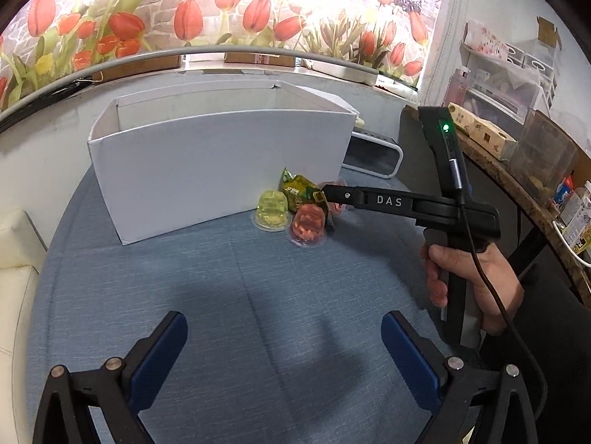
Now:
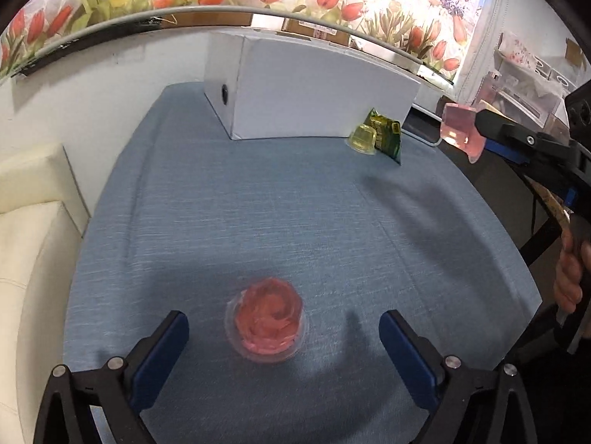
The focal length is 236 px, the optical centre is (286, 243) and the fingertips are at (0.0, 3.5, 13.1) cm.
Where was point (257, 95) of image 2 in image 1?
[127, 199]
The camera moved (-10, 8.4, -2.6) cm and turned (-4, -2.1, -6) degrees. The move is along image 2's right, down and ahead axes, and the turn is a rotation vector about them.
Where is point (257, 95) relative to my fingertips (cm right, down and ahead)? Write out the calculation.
Match in image 1: (127, 199)
Lens distortion: too large to triangulate
Estimated depth ≈ 20.4 cm
Right of the camera ≈ -2.9 cm
Down from the camera ≈ -15.1 cm
From the fingertips = (right, down, depth) - fingertips = (-2.9, -15.1, 20.4) - (0.0, 3.5, 13.1) = (-2.9, -18.6, 7.3) cm
Between the fingers? no
